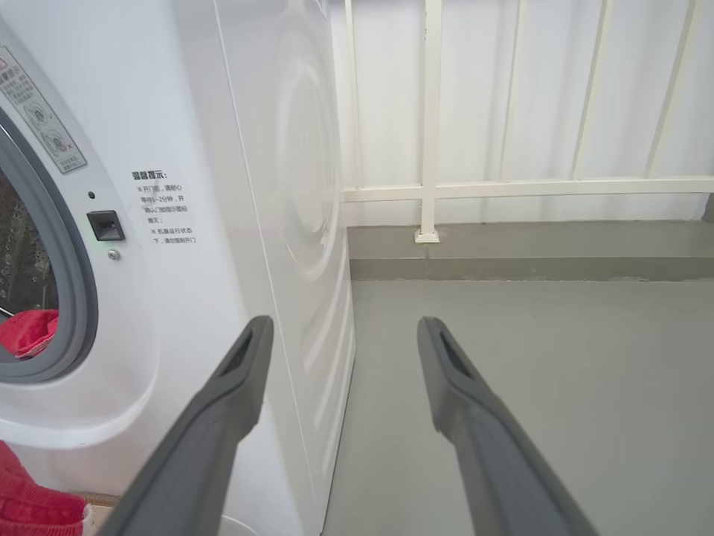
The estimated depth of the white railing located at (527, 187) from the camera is 1.152 meters.
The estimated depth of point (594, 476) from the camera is 0.543 meters.
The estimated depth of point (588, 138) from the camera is 1.142 meters.
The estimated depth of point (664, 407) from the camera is 0.653 meters.
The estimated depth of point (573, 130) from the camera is 1.153 meters.
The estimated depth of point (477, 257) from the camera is 1.089 meters.
